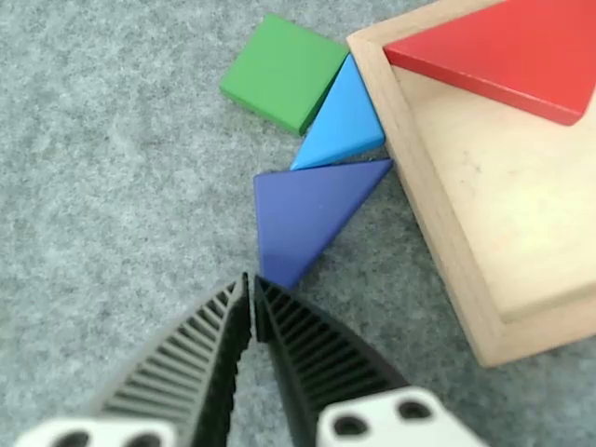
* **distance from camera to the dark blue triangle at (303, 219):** 14 centimetres
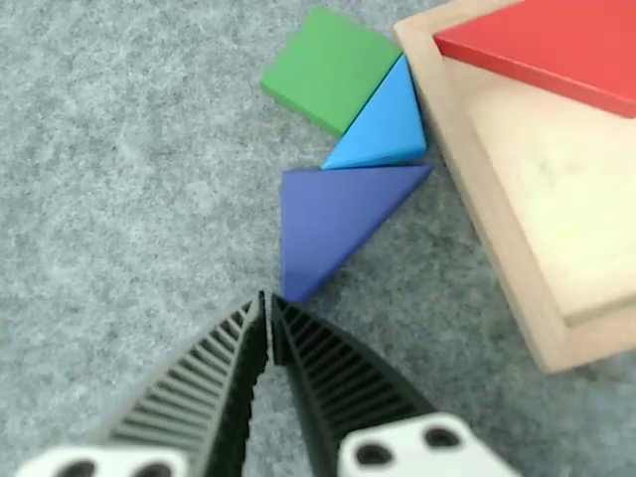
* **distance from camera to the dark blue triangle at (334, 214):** 14 centimetres
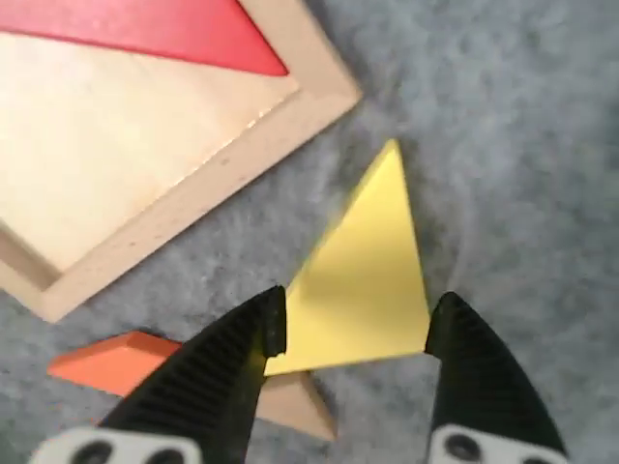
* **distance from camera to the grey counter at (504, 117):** 11 centimetres
